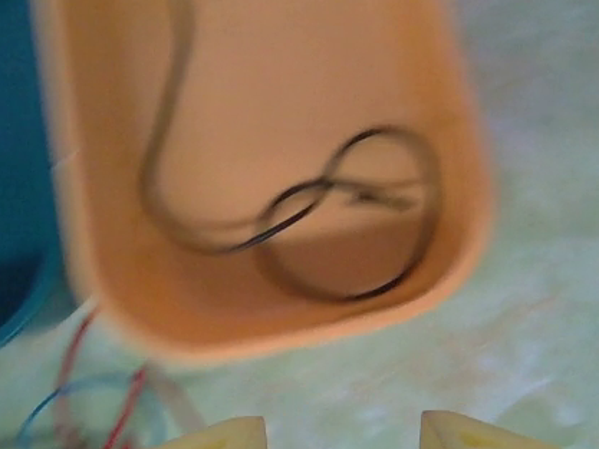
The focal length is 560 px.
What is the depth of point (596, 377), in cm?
26.2
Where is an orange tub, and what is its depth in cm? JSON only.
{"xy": [321, 38], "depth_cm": 29.2}
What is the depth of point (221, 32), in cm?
29.5
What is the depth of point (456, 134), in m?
0.228
